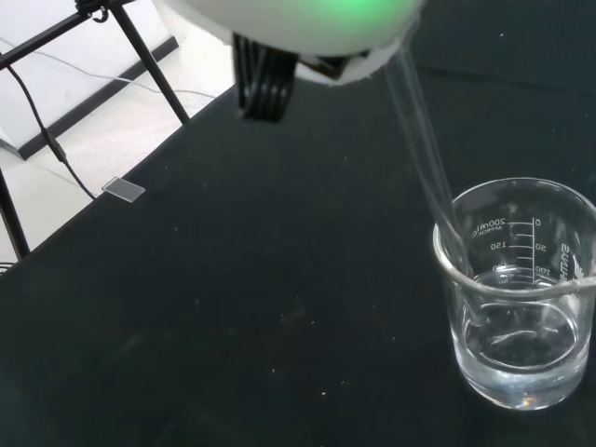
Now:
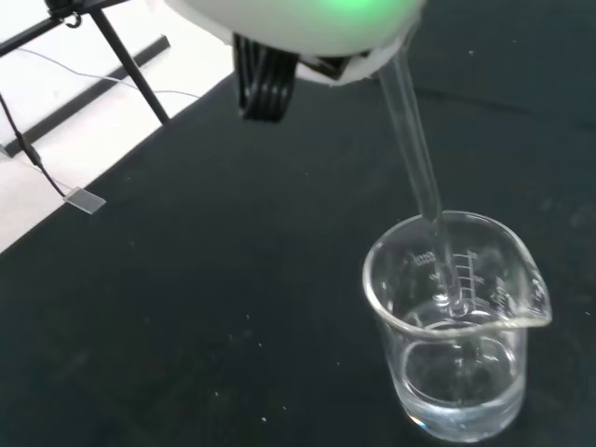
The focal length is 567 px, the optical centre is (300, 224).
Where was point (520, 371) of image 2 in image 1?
[584, 337]
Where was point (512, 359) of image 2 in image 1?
[574, 327]
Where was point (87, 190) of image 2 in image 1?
[125, 179]
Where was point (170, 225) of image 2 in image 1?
[211, 211]
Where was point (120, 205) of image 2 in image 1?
[157, 194]
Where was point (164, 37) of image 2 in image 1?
[172, 38]
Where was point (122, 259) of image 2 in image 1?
[166, 245]
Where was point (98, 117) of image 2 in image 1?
[111, 118]
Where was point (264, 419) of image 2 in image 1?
[323, 394]
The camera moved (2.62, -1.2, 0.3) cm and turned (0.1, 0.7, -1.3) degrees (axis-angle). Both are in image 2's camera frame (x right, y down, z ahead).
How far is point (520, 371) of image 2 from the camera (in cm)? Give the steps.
In image 1: (584, 337)
Lens distortion: small
Corrected for the turn = (584, 337) rotated by (-0.1, -0.7, 1.3) degrees = (573, 344)
Shift in x = 573 − 520 = 53 px
Pixels from centre = 573 − 300 = 273 px
Depth = (focal length × move right − pixels from centre × move ahead) / shift = (567 × 2.62 − 273 × 0.3) / 53 = (1485.54 − 81.9) / 53 = 1403.64 / 53 = 26.5 cm
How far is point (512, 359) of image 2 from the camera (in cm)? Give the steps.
In image 1: (574, 327)
Lens distortion: small
Corrected for the turn = (574, 327) rotated by (-0.1, -0.7, 1.3) degrees = (563, 334)
Shift in x = 563 − 512 = 51 px
Pixels from centre = 563 − 300 = 263 px
Depth = (focal length × move right − pixels from centre × move ahead) / shift = (567 × 2.62 − 263 × 0.3) / 51 = (1485.54 − 78.9) / 51 = 1406.64 / 51 = 27.6 cm
